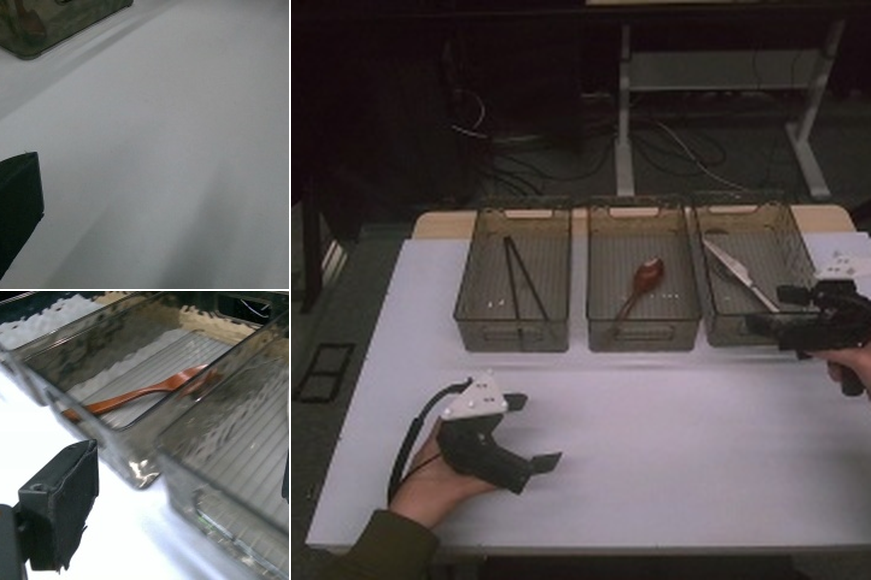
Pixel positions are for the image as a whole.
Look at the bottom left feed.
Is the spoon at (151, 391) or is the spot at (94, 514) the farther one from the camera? spoon at (151, 391)
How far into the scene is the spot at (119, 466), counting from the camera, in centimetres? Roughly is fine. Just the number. 21
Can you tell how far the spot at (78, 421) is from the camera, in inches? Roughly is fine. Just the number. 10
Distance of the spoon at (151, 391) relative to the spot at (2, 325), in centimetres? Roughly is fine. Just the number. 26
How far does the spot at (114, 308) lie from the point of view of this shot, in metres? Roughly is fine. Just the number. 0.32
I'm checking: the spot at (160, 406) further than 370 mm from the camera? nope
